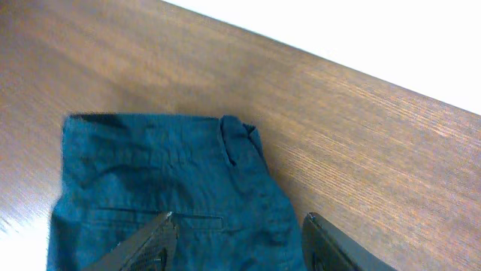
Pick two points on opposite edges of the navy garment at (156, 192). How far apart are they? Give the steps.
Physical span ≈ 22.4 cm
Endpoints: (62, 192), (282, 192)
Span in pixels = 282 - 62 = 220 px
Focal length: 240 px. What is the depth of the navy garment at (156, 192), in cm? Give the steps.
Depth = focal length × physical span / span in pixels = 240 × 22.4 / 220 = 24.4 cm
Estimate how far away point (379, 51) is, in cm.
24.2
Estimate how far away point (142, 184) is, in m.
0.257
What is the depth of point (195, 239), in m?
0.240
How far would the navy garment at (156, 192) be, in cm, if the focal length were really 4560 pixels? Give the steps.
Depth = focal length × physical span / span in pixels = 4560 × 22.4 / 220 = 464.3 cm
